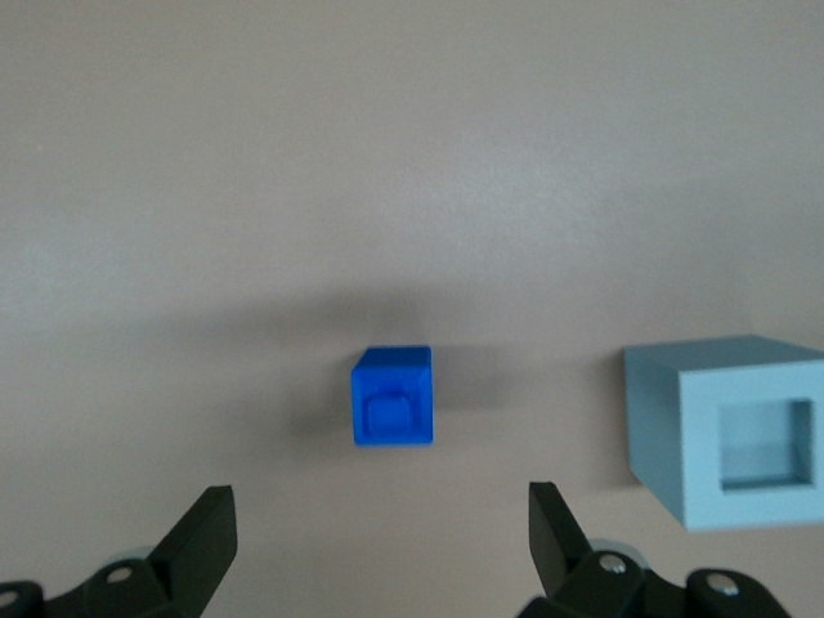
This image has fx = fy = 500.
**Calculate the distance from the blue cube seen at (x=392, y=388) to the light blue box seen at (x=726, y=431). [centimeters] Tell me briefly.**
Approximately 18.6 centimeters.

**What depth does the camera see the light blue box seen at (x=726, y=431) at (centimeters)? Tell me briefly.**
Maybe 27.1 centimeters.

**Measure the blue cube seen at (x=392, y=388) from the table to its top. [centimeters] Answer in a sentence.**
I'd say 8.2 centimeters.

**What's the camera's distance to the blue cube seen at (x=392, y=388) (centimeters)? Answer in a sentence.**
That's 26.8 centimeters.

